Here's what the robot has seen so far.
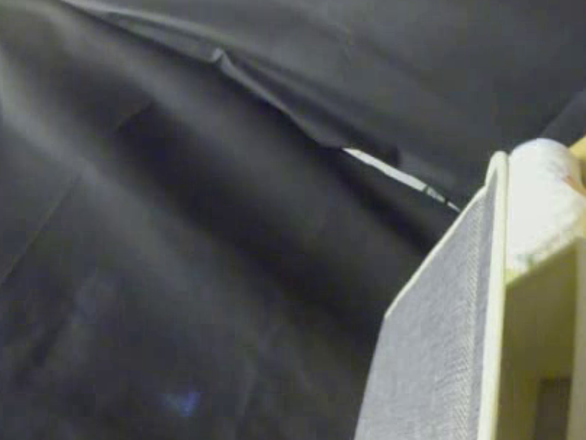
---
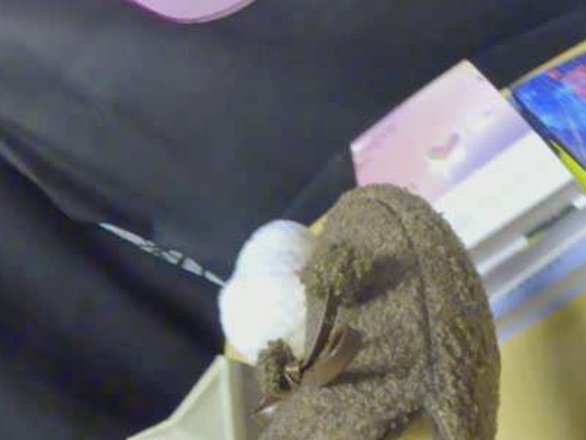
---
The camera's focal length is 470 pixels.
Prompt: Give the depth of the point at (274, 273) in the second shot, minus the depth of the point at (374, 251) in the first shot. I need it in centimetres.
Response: -29.0

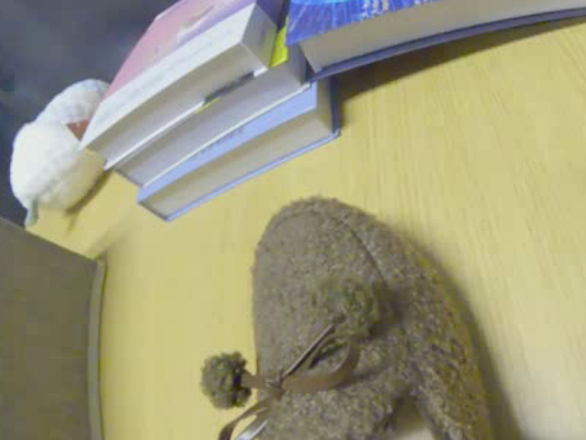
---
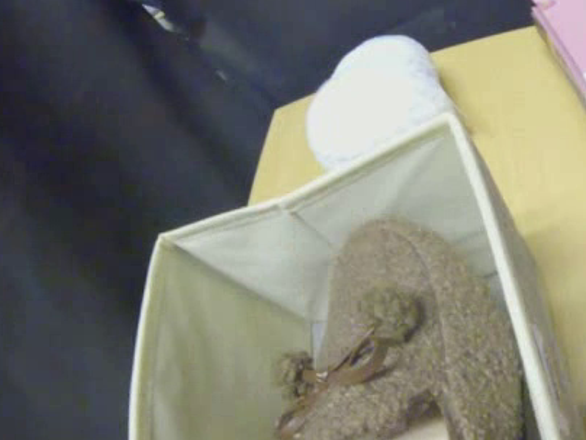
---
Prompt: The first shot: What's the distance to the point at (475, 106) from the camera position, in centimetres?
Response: 73.7

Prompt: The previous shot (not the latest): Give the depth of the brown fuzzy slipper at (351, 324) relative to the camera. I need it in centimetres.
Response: 16.2

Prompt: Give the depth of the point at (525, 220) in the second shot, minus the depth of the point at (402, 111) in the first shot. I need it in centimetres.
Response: -52.0

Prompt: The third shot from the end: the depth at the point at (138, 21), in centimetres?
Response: 64.1

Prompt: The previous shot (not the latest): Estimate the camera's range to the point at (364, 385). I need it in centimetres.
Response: 15.1

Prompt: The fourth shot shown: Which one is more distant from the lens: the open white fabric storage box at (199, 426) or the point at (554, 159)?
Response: point at (554, 159)

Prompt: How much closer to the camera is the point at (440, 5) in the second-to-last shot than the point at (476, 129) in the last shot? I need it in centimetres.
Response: 15.9

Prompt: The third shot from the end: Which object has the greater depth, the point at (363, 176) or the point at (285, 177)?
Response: point at (285, 177)

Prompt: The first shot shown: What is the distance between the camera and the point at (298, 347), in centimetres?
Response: 63.4

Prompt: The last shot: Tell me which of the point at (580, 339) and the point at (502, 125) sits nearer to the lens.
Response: point at (580, 339)

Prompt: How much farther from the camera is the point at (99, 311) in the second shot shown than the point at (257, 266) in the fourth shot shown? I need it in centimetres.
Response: 41.7

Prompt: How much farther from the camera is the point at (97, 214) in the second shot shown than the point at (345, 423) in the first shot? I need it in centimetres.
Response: 22.3

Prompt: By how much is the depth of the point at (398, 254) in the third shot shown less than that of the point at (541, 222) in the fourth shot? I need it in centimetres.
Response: 14.3

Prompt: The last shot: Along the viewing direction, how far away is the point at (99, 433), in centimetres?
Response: 44.1

